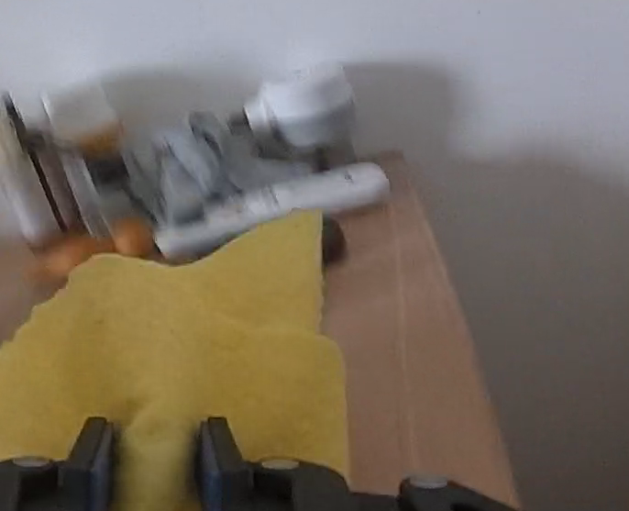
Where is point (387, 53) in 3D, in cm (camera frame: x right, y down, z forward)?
(5.6, -14.3, 47.8)

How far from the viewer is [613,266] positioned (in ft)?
1.838

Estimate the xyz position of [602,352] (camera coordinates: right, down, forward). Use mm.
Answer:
(274, 87, 601)

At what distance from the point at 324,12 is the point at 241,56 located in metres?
0.067

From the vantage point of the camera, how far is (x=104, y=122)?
0.458m

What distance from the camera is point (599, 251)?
55.3cm

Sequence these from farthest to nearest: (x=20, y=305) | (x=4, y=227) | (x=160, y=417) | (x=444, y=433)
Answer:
(x=4, y=227), (x=20, y=305), (x=444, y=433), (x=160, y=417)

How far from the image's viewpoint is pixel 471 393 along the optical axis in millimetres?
258

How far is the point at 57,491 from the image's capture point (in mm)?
89

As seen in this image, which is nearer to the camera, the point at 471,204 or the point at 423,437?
the point at 423,437

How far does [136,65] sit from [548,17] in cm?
30.6

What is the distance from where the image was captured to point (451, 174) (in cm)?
52.1

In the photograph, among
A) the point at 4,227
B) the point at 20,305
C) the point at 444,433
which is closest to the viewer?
the point at 444,433

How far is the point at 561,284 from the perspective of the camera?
0.568 m

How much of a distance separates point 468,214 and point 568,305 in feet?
0.438

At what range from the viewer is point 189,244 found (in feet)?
1.299

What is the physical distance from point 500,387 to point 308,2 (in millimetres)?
376

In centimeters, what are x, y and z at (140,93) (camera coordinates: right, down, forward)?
(-12.4, -12.0, 48.3)

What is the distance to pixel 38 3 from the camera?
0.449m

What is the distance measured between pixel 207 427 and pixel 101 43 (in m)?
0.418

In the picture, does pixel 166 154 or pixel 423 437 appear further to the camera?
pixel 166 154

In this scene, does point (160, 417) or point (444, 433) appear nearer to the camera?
point (160, 417)

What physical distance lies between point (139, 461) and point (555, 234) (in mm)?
493
